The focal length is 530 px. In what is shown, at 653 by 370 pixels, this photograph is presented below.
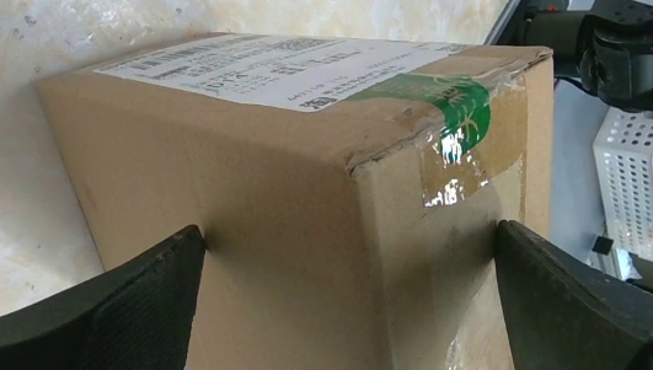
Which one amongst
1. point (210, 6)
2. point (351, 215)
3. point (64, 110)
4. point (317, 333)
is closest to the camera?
point (351, 215)

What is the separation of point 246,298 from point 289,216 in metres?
0.04

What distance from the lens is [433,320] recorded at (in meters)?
0.13

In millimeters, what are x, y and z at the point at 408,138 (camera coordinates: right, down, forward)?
(17, -10, 108)

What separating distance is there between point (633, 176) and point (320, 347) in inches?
29.22

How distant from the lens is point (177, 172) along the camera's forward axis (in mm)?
153

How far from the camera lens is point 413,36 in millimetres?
398

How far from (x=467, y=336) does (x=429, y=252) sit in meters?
0.04

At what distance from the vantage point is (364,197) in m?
0.10

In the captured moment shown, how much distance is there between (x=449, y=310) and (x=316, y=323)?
3.3 cm

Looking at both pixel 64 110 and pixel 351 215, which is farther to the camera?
pixel 64 110

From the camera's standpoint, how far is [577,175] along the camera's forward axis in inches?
28.26

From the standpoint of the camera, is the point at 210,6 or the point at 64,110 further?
the point at 210,6

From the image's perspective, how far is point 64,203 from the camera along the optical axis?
24.0 centimetres

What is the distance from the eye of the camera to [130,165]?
17.8 cm

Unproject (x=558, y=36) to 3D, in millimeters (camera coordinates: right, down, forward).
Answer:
(212, -136, 470)

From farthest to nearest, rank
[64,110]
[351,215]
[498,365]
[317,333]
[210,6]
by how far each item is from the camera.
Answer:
1. [210,6]
2. [64,110]
3. [498,365]
4. [317,333]
5. [351,215]

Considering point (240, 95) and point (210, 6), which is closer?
point (240, 95)

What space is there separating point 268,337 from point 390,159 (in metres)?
0.07

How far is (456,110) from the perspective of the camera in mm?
120

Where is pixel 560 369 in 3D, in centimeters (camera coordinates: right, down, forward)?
(4.5, 3.5, 10.0)

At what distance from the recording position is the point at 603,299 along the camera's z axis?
89mm

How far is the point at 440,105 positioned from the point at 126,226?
13.7cm
